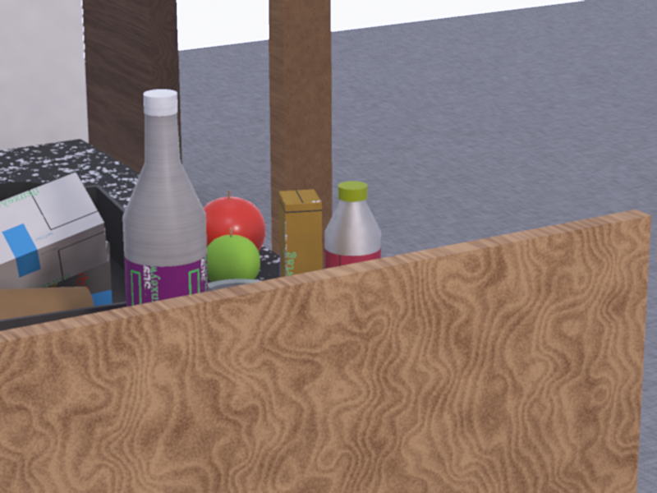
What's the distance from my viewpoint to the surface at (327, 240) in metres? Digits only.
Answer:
1.88
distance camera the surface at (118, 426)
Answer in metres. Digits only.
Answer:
1.37
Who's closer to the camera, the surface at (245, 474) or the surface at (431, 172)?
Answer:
surface at (245, 474)
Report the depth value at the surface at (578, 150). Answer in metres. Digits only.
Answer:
5.59
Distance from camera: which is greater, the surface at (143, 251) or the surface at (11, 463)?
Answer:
surface at (143, 251)
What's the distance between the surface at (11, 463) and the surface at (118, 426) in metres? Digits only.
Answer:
0.08
